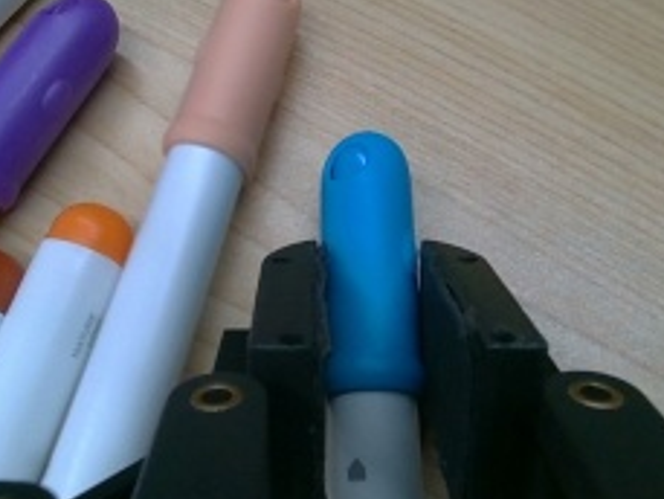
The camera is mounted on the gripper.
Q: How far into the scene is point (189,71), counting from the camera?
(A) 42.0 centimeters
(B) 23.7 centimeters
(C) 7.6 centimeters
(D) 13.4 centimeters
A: (D) 13.4 centimeters
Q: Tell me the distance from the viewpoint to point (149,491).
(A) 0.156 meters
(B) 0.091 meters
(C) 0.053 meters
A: (C) 0.053 meters
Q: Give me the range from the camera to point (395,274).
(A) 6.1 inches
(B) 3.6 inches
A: (B) 3.6 inches
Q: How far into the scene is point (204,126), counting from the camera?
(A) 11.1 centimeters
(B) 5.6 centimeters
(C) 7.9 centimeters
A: (A) 11.1 centimeters
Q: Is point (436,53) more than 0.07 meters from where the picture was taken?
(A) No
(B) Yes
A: (B) Yes
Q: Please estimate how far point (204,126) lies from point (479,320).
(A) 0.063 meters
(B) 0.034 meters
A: (A) 0.063 meters
